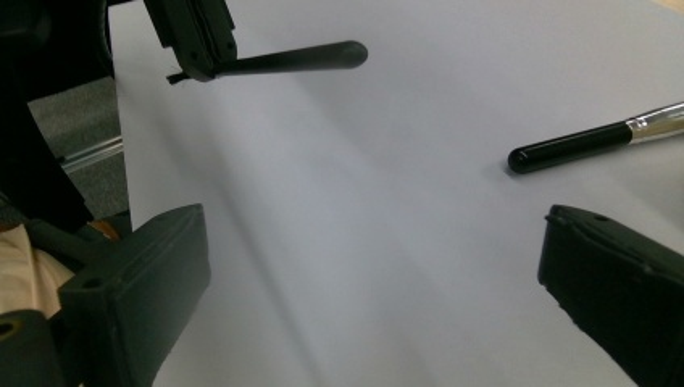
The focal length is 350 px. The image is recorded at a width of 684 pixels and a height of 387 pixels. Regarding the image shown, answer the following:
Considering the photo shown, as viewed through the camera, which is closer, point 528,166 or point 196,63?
point 196,63

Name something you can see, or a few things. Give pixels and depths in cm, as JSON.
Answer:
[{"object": "makeup brush", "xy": [589, 142], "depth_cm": 22.6}]

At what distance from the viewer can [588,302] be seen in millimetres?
76

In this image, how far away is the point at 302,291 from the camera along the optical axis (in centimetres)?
20.0

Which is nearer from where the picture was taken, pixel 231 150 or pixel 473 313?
pixel 473 313

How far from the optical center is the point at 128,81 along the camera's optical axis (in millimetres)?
338

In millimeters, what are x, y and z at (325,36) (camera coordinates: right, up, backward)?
(-16, 157, -352)

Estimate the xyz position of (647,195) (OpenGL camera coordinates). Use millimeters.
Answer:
(189, -2, -214)

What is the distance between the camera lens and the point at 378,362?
0.574ft

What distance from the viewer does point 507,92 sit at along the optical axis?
0.280 meters

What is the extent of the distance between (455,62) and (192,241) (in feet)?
0.965

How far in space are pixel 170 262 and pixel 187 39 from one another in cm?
11.2

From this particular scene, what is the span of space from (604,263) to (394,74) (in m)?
0.263

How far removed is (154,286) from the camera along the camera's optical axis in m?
0.066

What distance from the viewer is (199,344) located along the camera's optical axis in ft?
0.615

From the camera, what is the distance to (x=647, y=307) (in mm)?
63

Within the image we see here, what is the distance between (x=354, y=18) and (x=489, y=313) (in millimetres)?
315

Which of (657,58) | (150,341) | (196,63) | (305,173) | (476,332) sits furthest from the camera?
(657,58)
